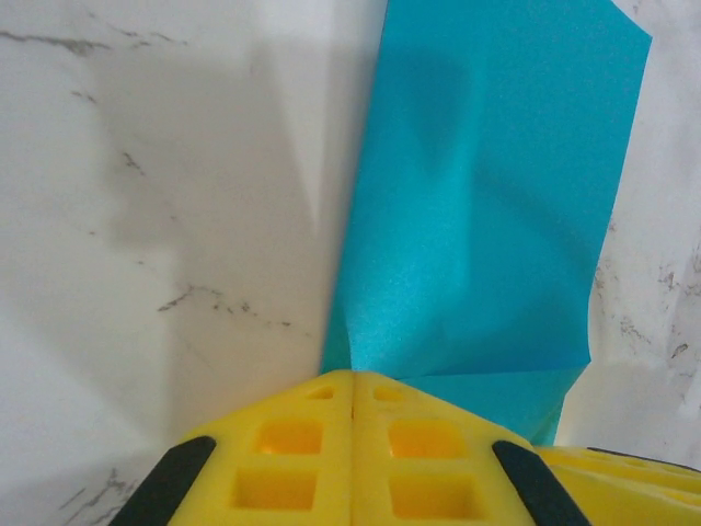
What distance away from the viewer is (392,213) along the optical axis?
9.0cm

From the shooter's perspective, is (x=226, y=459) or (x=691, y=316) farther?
(x=691, y=316)

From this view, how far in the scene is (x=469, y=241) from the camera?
0.104m

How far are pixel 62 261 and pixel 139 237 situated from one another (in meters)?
0.011

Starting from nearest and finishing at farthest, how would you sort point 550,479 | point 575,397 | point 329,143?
point 550,479
point 329,143
point 575,397

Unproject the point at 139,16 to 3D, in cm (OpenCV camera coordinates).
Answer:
(-3.0, -3.5, 6.0)

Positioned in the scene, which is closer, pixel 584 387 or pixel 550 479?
pixel 550 479

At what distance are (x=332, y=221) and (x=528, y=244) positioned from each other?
61 mm

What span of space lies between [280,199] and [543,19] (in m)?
0.080

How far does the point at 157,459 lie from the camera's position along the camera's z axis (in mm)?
74

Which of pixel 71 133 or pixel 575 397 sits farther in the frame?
pixel 575 397

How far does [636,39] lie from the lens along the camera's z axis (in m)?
0.125

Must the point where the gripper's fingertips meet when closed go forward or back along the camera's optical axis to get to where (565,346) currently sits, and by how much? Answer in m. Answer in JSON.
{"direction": "forward", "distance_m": 0.041}

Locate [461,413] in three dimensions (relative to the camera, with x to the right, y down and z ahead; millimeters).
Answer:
(19, 25, 71)

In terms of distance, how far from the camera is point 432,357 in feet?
0.344

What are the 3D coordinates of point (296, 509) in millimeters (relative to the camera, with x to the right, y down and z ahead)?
(-7, 35, 60)

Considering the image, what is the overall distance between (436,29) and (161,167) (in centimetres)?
6.0

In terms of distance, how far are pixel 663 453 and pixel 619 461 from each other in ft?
0.357

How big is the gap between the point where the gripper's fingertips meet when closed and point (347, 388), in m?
0.016

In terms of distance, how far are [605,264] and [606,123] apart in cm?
4.6

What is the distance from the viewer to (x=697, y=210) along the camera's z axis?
0.172 metres

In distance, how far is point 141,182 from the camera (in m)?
0.064

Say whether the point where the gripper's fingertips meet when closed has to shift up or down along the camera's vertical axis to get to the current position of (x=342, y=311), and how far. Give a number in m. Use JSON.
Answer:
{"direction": "up", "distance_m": 0.019}

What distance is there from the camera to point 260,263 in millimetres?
77

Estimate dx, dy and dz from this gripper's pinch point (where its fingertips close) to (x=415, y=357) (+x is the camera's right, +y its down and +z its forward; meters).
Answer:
(0.015, -0.007, 0.007)

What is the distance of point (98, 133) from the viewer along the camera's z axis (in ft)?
0.198

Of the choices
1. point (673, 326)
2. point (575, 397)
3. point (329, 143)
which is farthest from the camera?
point (673, 326)
